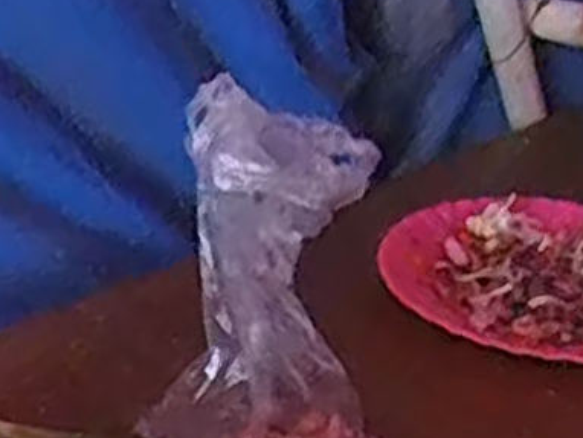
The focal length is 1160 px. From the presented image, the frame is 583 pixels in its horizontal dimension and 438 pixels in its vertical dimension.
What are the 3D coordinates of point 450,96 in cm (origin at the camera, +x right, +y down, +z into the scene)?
(15.4, -11.8, 112.2)

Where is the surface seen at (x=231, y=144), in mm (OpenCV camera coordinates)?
(-24, -30, 470)

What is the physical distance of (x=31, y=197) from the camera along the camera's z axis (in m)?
0.879

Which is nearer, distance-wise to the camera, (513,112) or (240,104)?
(240,104)

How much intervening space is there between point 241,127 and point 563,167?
76.2cm

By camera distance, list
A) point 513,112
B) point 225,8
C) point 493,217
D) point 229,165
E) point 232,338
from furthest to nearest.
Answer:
1. point 513,112
2. point 225,8
3. point 493,217
4. point 232,338
5. point 229,165

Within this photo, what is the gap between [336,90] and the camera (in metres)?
1.005

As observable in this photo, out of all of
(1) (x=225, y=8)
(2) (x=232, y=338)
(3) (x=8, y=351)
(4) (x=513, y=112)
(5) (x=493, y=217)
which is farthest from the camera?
(4) (x=513, y=112)

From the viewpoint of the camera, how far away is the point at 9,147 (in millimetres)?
861

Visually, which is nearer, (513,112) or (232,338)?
(232,338)

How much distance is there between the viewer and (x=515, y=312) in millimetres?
726

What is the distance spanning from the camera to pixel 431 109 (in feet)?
3.706

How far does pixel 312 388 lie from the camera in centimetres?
55.4

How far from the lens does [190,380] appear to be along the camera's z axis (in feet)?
1.858

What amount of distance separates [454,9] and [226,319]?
0.591m

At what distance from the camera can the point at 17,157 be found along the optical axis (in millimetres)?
868

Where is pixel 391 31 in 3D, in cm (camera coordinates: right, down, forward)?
(9.1, -17.0, 106.4)

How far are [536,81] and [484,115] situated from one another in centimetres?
6.9

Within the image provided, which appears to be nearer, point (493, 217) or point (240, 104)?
point (240, 104)

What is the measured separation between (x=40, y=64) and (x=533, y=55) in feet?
1.540

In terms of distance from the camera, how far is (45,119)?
2.863ft

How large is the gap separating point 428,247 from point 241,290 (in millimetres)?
267

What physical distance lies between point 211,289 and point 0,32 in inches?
14.65
